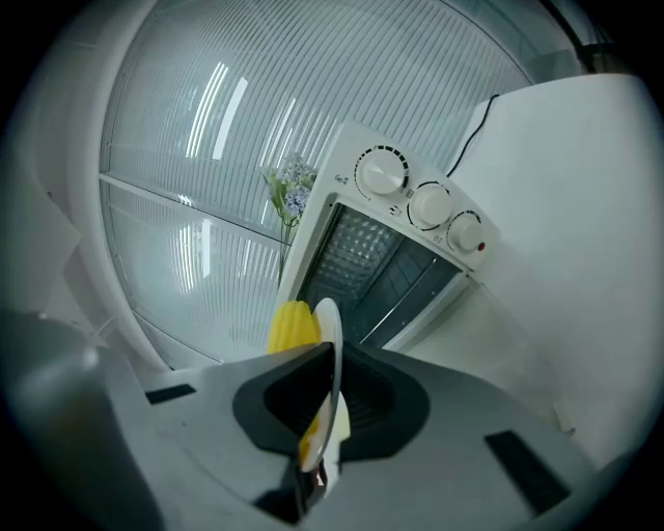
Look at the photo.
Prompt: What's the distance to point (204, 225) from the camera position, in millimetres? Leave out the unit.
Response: 443

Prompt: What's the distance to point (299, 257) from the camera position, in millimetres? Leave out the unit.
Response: 187

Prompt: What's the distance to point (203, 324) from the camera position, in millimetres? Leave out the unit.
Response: 704

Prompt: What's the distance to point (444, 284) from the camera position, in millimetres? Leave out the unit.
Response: 223

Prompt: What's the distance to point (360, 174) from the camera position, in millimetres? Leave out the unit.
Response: 135

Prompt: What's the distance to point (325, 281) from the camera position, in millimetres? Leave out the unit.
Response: 525

